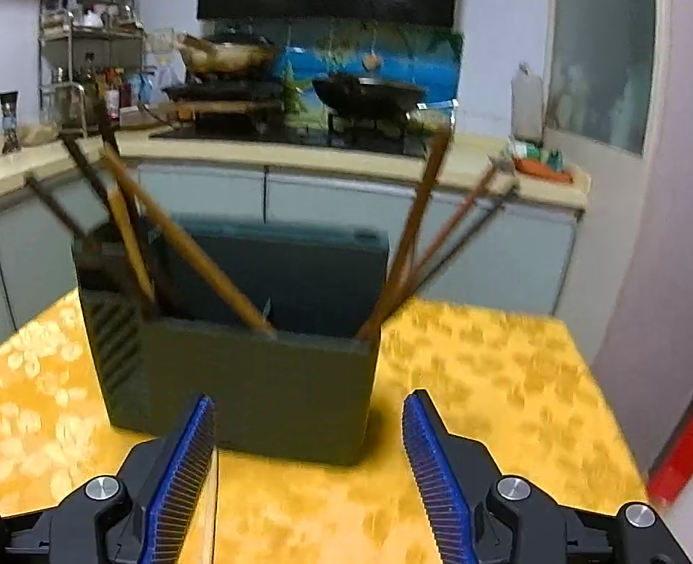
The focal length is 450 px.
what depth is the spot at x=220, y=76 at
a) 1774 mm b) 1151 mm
b) 1151 mm
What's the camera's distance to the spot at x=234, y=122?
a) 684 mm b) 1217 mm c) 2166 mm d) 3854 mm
b) 1217 mm
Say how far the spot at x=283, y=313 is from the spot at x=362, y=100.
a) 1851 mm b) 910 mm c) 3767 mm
b) 910 mm
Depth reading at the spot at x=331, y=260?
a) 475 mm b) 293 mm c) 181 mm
b) 293 mm
